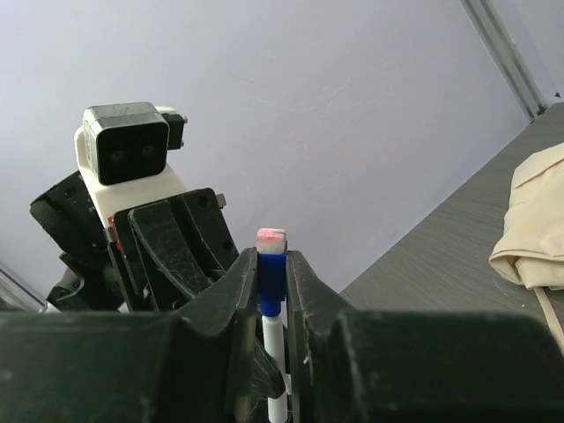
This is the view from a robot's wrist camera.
is the surface at (158, 77) closer than 30 cm to the camera
Answer yes or no. no
I want to know how far the surface at (201, 272) is from the camera. Report lengths in centimeters. approx. 18.8 cm
Compute the norm of the vector from the surface at (293, 285) to the surface at (268, 159). Report lengths in centimeters. approx. 59.5 cm
I want to know how far the surface at (293, 285) is from the camera. Report lengths in centimeters. approx. 10.0 cm
